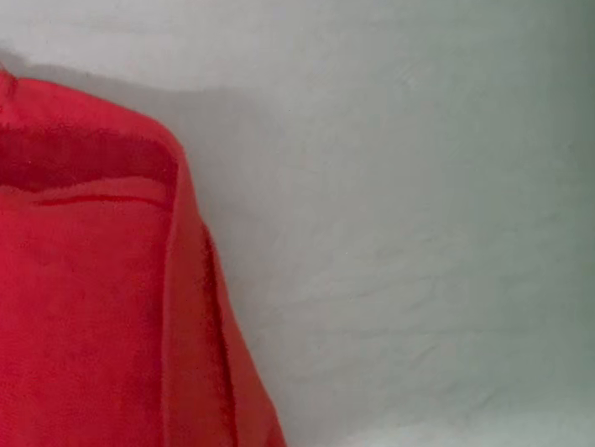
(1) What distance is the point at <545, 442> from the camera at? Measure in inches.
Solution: 6.0 inches
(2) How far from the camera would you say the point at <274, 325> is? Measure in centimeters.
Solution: 14.7 centimeters
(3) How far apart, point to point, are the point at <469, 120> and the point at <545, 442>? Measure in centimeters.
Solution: 7.7 centimeters
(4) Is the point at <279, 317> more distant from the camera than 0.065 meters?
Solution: yes
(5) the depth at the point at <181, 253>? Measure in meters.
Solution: 0.132 meters
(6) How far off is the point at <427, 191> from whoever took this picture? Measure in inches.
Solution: 6.2 inches
